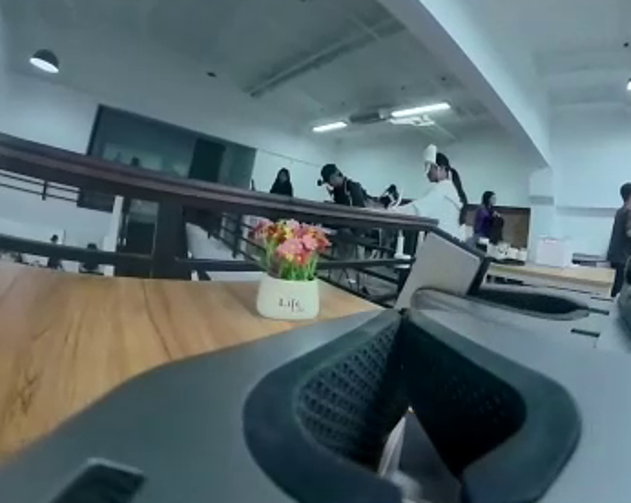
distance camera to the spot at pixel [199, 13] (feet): 10.4
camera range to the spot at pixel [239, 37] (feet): 12.1
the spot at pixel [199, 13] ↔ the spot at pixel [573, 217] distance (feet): 22.8
